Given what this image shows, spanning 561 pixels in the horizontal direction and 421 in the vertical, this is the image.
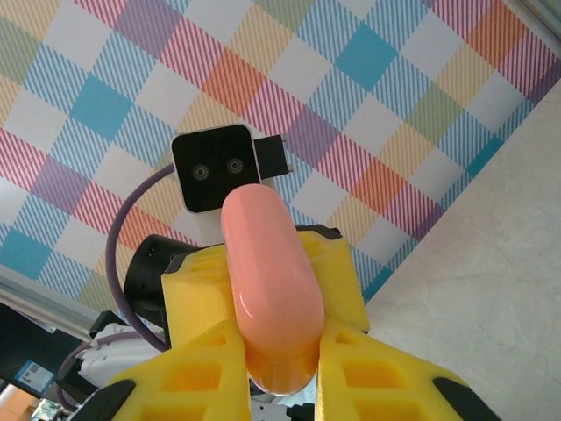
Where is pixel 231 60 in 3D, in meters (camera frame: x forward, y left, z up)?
(0.613, 0.080, 0.271)

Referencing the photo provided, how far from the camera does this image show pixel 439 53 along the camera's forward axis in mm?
636

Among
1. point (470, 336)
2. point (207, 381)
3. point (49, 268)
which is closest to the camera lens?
point (207, 381)

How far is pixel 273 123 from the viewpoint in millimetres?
651

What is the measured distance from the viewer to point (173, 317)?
114 mm

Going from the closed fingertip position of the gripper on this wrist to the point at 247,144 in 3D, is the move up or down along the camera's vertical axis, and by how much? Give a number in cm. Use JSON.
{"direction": "up", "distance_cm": 7.0}

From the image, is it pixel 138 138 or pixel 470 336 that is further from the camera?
pixel 138 138

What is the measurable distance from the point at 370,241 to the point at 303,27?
0.440m

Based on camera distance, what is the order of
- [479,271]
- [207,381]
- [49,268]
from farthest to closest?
[49,268] > [479,271] > [207,381]

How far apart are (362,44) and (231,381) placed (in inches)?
26.41

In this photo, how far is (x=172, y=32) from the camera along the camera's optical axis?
23.36 inches

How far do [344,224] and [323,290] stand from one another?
635mm

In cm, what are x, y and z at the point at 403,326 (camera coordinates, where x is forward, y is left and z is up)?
(59.7, -22.1, -20.0)

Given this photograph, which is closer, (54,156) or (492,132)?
(54,156)

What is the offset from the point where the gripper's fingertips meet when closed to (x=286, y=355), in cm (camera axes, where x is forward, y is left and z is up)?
(-1.5, -0.1, 0.2)

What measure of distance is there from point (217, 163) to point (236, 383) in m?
0.131

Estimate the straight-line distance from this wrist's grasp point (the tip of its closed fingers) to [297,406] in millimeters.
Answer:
453

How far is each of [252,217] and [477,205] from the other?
0.623m

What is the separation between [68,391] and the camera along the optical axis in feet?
1.287

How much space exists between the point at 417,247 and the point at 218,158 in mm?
598

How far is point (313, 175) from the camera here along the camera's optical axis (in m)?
0.687

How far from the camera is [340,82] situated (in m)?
0.638

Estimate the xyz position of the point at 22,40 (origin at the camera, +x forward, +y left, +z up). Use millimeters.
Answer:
(581, 432, 291)

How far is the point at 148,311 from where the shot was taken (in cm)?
29.0

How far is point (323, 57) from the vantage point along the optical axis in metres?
0.623

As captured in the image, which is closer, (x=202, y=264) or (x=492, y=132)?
(x=202, y=264)

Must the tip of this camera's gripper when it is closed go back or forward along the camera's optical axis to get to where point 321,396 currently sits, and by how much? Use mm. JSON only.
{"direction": "back", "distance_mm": 32}
